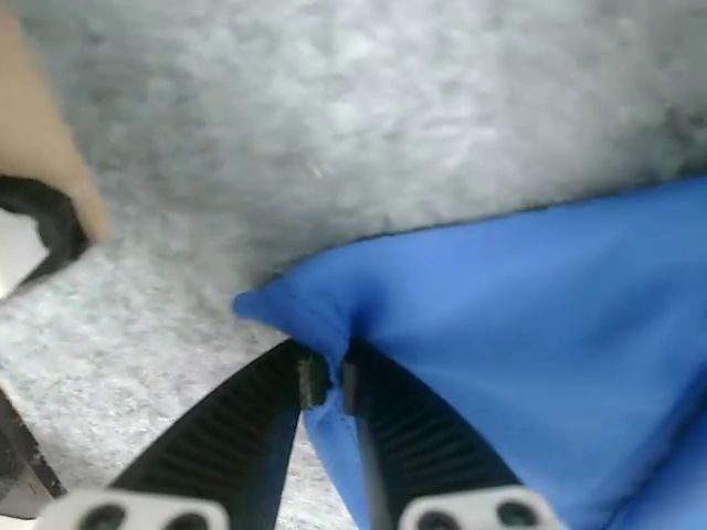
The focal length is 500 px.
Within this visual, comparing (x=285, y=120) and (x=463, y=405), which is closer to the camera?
(x=285, y=120)

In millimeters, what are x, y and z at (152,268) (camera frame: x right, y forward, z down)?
(-47, 111, 1)

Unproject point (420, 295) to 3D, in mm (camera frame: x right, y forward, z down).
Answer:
(11, 100, 6)

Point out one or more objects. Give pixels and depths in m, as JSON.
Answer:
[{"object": "blue shirt", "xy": [530, 332], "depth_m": 0.103}]

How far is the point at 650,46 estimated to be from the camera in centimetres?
7.0

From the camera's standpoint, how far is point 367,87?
3.10 inches

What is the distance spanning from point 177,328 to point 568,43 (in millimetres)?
103

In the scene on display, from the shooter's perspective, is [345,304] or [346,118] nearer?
[346,118]

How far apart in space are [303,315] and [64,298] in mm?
61

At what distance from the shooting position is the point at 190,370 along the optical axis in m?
0.133

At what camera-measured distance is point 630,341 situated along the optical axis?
0.329 ft

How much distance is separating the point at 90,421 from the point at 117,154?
0.340 ft

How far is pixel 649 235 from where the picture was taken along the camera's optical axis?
8.5 cm

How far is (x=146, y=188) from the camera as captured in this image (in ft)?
0.317

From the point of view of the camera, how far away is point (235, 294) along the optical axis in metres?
0.112

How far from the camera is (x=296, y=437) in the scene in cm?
14.2

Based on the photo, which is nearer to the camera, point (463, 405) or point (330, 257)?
point (330, 257)

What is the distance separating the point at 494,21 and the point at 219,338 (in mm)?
92
